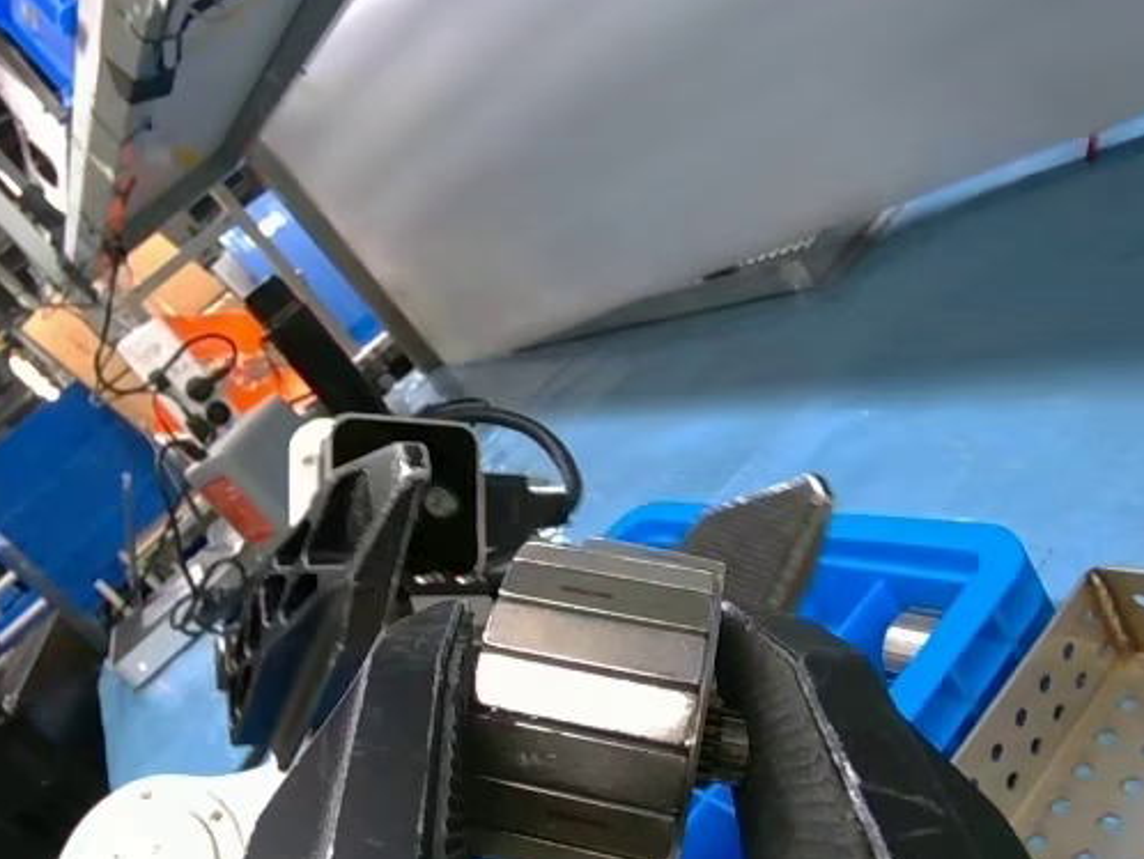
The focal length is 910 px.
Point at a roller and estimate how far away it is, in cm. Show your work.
Position in the image: (586, 717)
Endpoints: (477, 697), (701, 737)
Apparent size = sqrt((701 - 477)**2 + (737 - 697)**2) = 228 px
Physical size ~ 2.1 cm
Depth = focal length * physical size / apparent size = 910 * 2.1 / 228 = 8.4 cm
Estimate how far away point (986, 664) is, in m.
0.28
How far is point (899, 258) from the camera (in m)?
0.65
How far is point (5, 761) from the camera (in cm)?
108.5
